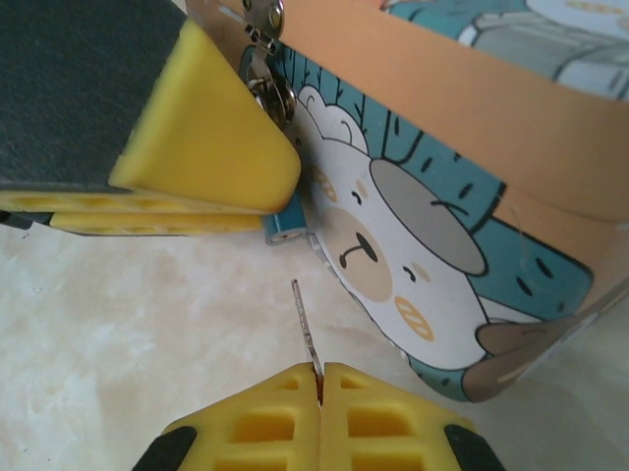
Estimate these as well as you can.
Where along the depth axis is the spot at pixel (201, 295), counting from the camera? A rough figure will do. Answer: About 19 centimeters.
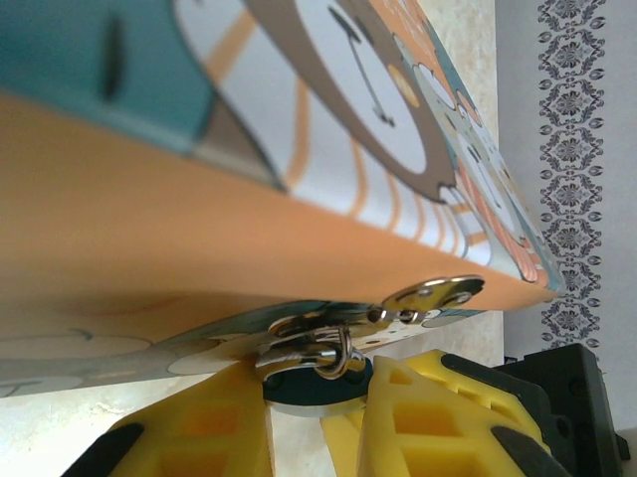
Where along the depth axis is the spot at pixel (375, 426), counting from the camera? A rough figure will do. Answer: About 6 centimeters.
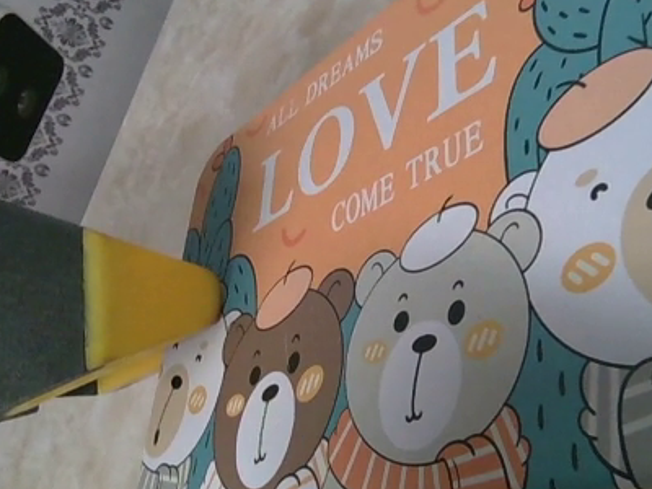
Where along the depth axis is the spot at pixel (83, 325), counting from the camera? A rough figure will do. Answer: About 16 centimeters.
